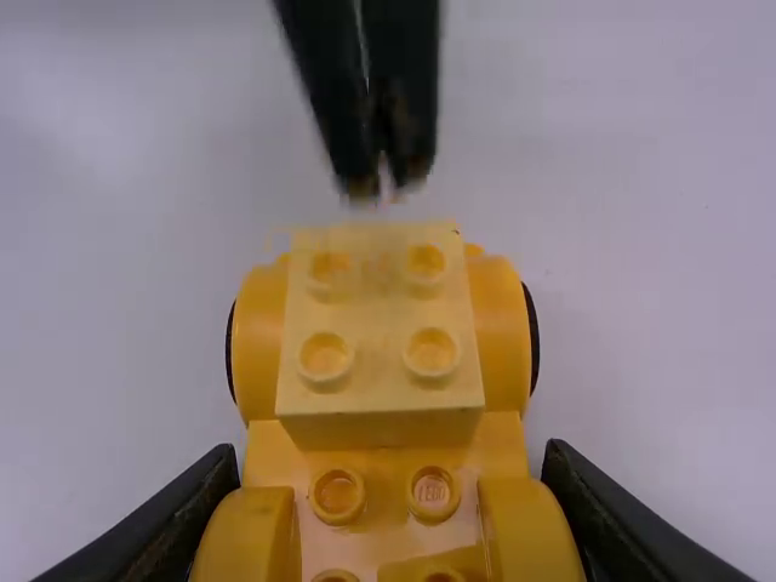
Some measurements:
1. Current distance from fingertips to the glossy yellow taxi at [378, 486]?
approximately 1.5 centimetres
